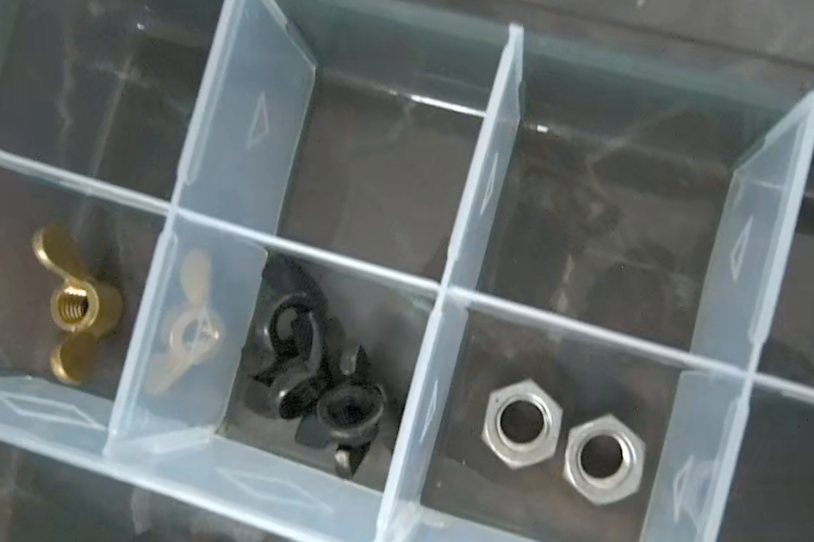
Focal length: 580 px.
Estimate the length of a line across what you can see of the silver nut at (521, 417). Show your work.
Real size ≈ 2.6 cm
Opposite edges: (515, 468), (527, 381)
Apparent size = √((527 - 515)² + (468 - 381)²) = 88 px
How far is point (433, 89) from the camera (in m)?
0.195
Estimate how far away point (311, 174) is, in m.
0.204
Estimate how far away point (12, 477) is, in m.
0.208
